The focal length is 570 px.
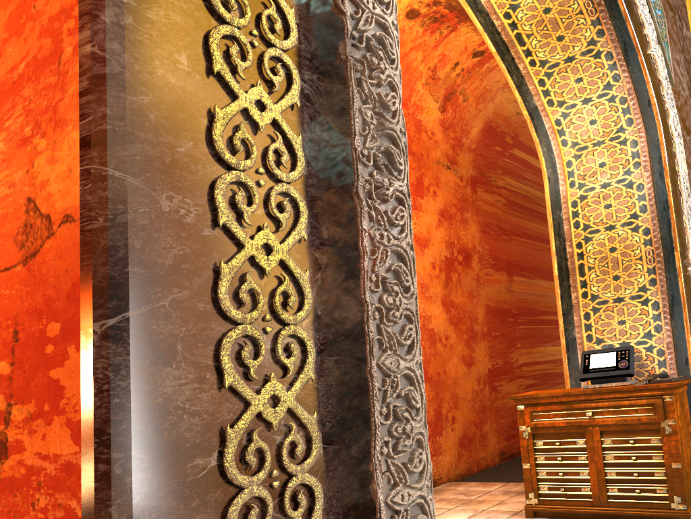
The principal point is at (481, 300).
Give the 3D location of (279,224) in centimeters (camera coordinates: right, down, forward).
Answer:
(-49, -18, 136)

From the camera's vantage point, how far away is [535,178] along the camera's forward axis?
32.9ft

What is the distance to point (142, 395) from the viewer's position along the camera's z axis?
1.05 meters

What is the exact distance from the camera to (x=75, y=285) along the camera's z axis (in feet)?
3.45

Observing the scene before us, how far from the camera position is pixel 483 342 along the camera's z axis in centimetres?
799

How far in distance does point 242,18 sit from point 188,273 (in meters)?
0.63

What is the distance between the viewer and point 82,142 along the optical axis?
1070 millimetres

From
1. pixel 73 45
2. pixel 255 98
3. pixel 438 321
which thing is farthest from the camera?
pixel 438 321

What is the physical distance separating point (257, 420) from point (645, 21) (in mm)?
4370

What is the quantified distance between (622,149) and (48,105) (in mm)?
4509

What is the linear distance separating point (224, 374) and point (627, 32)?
4.36 metres

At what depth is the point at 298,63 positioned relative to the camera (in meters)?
1.49

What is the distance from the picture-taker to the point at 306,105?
1490mm

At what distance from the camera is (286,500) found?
1.26 meters

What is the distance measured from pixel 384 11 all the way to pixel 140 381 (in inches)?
46.5

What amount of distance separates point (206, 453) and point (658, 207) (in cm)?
437

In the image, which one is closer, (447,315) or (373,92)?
(373,92)

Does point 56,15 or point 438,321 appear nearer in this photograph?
point 56,15

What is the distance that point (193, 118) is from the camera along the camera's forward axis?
1.22m

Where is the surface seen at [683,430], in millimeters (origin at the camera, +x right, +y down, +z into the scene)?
(1544, 995, 4405)

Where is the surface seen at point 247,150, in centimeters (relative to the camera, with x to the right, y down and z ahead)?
(-55, -35, 132)

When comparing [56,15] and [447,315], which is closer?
[56,15]

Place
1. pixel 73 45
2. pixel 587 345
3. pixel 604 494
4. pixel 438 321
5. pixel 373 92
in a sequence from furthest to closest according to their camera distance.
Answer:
pixel 438 321, pixel 587 345, pixel 604 494, pixel 373 92, pixel 73 45
